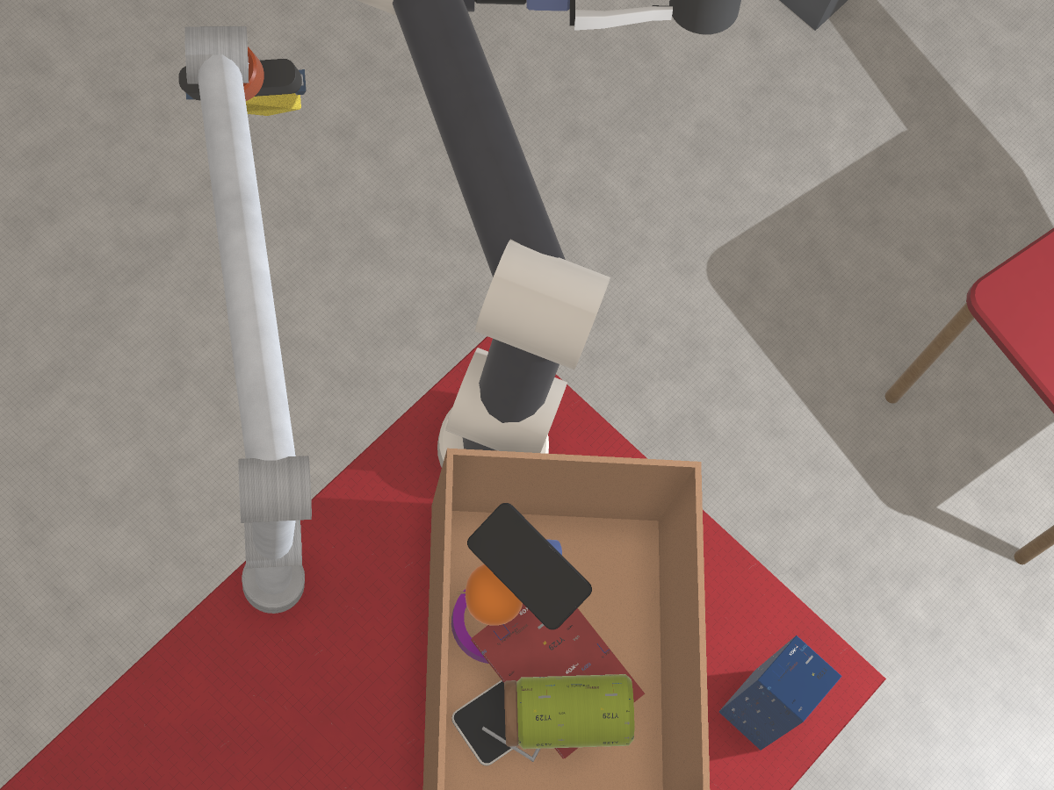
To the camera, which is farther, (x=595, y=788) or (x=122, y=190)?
(x=122, y=190)

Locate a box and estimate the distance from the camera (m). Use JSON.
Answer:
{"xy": [780, 693], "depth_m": 2.011}

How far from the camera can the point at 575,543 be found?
2244 millimetres

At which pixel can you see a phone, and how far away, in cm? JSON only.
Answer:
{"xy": [529, 566], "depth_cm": 205.7}

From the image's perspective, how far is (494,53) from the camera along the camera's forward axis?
3.49 meters

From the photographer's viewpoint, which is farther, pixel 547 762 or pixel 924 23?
pixel 924 23

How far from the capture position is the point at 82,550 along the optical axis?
303.2cm

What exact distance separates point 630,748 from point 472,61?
2.790 feet

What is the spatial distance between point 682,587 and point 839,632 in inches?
44.88

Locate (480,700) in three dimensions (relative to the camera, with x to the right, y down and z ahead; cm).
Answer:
(-5.7, 37.2, 214.8)

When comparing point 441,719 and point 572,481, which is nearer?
point 441,719

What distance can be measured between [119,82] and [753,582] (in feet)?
5.74

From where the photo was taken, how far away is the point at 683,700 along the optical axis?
2058mm

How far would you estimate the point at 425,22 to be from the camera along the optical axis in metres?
2.06

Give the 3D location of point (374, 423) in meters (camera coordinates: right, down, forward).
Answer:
(-0.276, 0.052, 3.184)

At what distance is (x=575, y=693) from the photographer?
2.05m

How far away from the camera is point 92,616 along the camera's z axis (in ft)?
9.82

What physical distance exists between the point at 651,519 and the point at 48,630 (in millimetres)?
1225

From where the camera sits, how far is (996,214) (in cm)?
351.2
